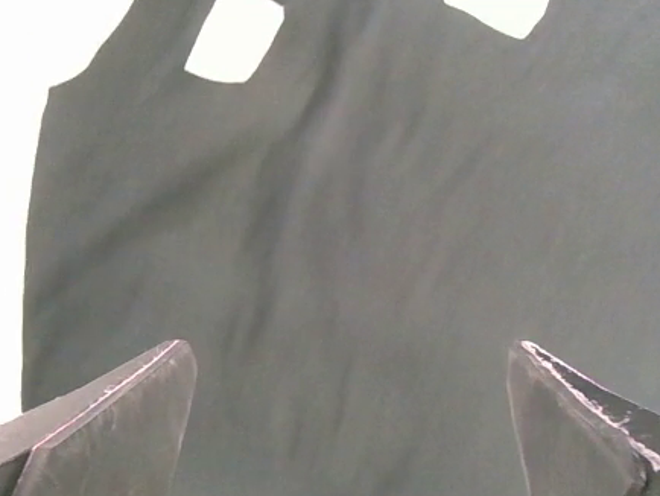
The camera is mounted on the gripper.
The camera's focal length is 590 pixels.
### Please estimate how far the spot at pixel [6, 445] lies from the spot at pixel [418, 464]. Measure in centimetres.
Estimated: 24.6 cm.

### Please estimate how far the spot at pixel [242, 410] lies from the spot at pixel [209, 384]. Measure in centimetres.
Estimated: 2.0 cm.

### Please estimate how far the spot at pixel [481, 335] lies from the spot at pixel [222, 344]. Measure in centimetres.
Estimated: 13.2 cm.

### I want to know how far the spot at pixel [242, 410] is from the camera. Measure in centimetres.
The spot at pixel [242, 410] sits about 28.4 cm away.

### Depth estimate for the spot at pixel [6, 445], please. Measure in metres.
Somewhere near 0.087 m.

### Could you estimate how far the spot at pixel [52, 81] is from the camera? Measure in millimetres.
I'd estimate 273 mm.

